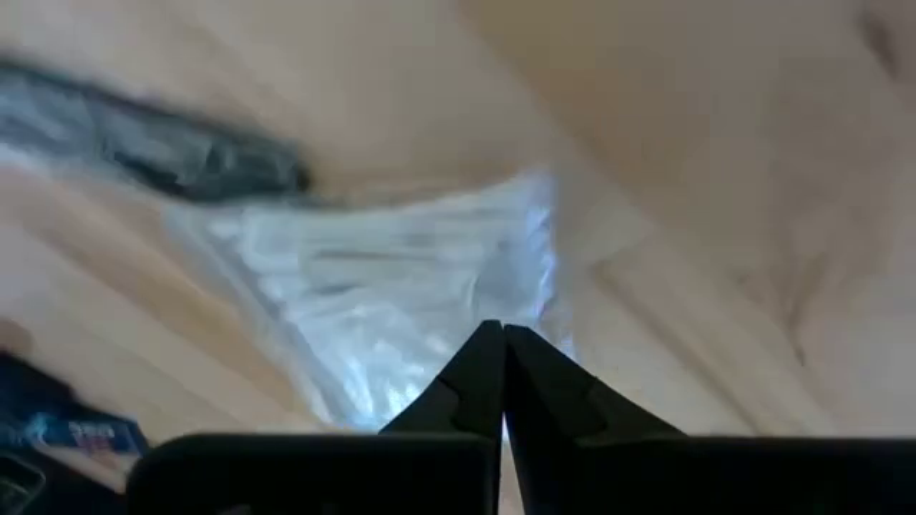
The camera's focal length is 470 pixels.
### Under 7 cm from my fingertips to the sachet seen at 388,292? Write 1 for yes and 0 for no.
1

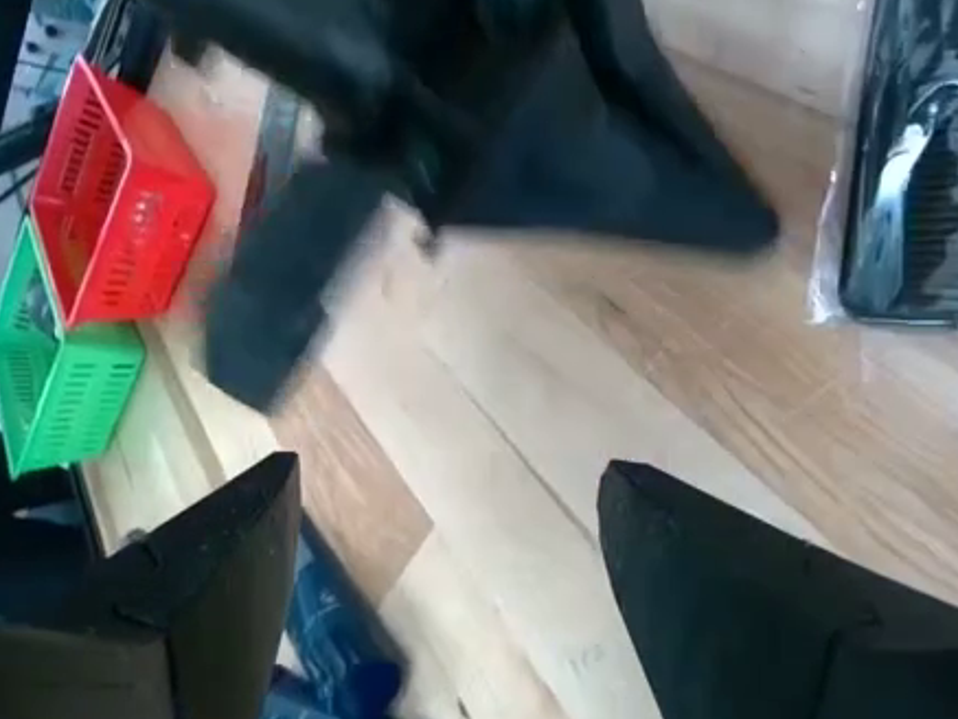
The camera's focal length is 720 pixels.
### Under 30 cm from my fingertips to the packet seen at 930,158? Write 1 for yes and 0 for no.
1

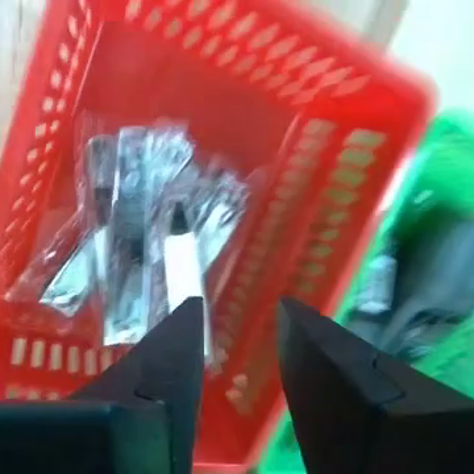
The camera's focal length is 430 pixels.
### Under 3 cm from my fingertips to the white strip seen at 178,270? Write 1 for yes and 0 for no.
0

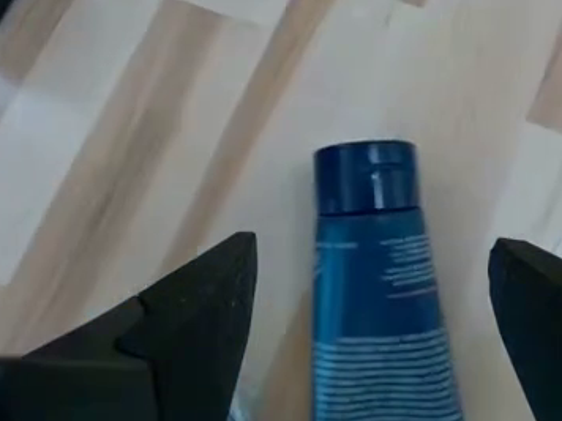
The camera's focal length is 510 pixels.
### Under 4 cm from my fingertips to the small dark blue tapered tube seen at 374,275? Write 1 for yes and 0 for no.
1

